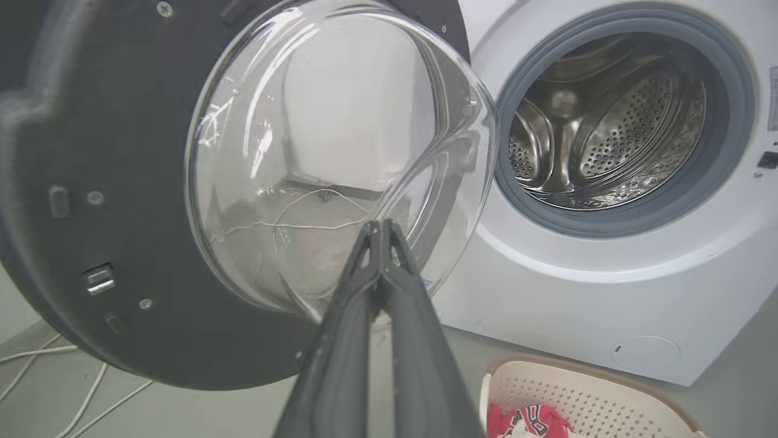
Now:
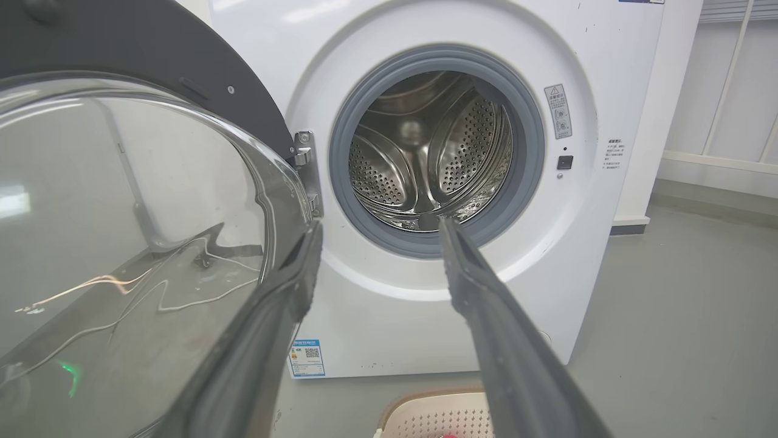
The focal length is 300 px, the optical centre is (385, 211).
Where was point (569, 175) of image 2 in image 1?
[769, 176]
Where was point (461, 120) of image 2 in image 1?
[626, 97]
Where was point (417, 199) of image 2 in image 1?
[549, 177]
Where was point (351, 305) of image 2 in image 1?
[474, 259]
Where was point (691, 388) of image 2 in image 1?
out of view
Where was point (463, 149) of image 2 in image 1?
[620, 131]
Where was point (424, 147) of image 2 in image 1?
[574, 122]
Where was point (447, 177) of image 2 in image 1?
[591, 160]
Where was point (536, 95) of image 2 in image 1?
[757, 75]
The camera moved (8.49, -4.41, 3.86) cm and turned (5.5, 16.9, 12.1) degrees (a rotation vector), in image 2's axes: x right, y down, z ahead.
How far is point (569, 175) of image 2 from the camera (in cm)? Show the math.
Match in image 1: (769, 176)
Lens distortion: too large to triangulate
Depth by eye ≈ 48.3 cm
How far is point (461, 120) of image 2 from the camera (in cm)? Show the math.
Match in image 1: (626, 97)
Lens distortion: too large to triangulate
Depth by eye ≈ 82.5 cm
